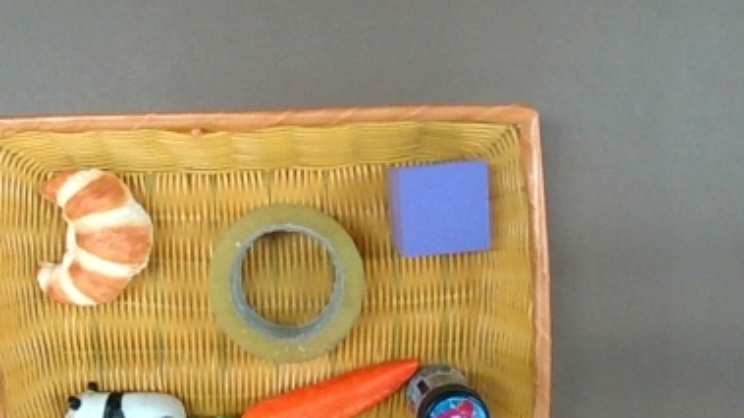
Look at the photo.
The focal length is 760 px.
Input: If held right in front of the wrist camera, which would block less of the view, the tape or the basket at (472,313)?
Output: the tape
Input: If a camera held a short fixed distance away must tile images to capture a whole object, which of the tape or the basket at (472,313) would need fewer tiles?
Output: the tape
